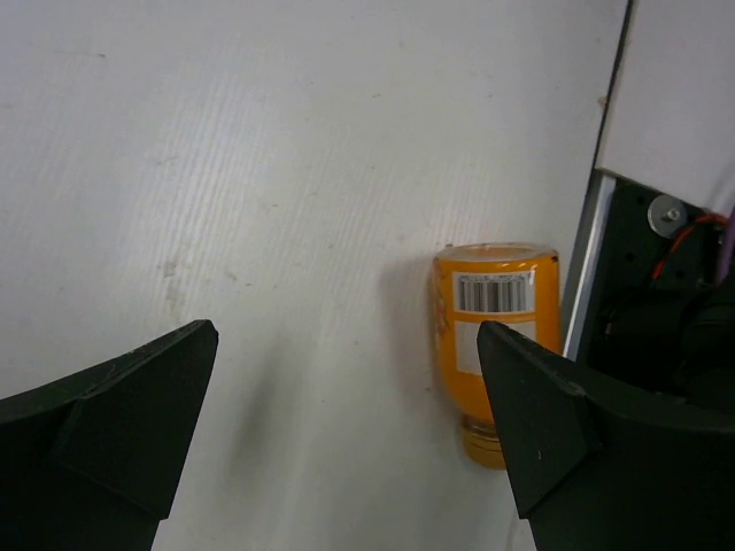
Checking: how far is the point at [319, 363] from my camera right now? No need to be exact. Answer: 255 mm.
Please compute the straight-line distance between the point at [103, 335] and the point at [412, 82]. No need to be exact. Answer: 229 mm.
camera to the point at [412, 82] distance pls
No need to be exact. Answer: 275 mm.
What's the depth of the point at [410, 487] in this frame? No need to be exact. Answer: 261 mm.
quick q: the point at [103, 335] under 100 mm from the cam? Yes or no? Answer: No.
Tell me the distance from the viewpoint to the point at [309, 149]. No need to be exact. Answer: 261 mm.
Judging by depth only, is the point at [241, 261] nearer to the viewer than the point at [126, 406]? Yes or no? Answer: No.
